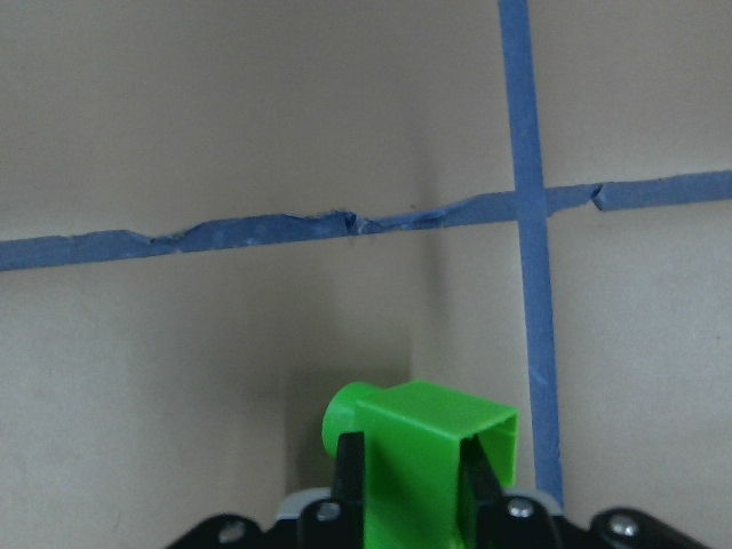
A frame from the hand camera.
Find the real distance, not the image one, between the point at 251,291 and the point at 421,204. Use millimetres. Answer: 66mm
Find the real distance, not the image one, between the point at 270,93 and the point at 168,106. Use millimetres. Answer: 34mm
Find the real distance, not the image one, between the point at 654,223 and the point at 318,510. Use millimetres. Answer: 151mm
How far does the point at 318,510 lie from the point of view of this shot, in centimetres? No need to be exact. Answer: 11cm
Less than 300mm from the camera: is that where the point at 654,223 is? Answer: yes
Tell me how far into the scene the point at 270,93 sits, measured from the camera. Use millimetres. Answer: 178mm
